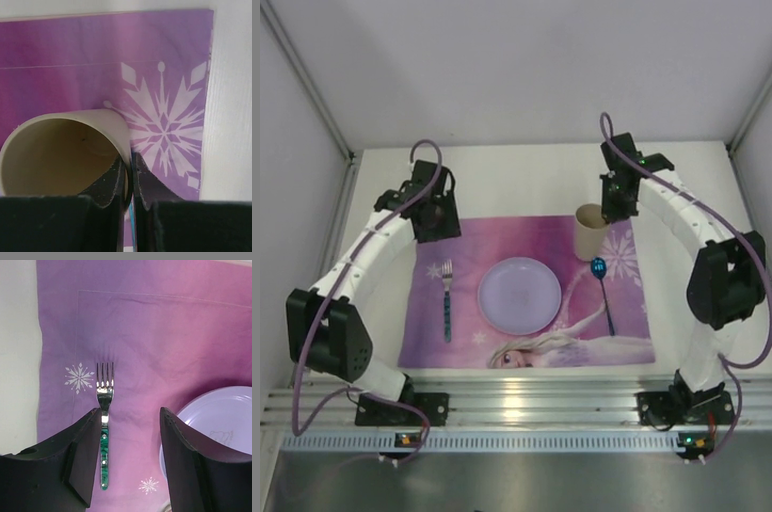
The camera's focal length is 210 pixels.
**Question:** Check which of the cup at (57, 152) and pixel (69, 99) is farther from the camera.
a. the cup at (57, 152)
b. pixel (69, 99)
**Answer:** b

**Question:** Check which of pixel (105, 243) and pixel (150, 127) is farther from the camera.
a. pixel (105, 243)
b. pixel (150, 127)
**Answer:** b

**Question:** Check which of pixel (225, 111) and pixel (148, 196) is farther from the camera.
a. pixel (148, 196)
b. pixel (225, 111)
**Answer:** b

